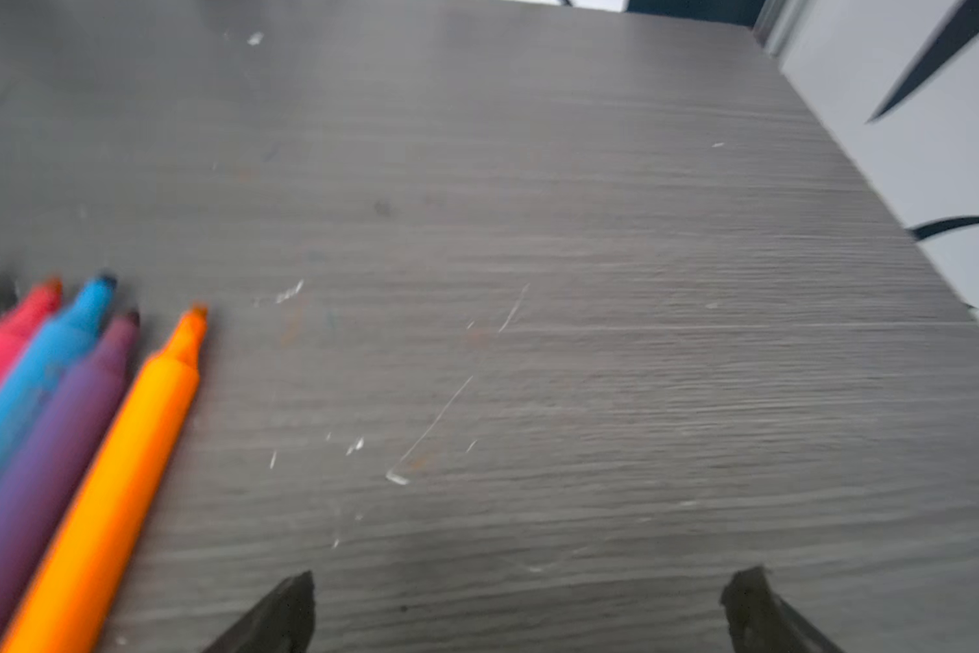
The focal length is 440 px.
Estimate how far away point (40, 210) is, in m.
0.200
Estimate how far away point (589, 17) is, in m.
0.403
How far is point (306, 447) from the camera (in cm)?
15.4
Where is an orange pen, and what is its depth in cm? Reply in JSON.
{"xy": [96, 514], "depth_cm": 12.5}
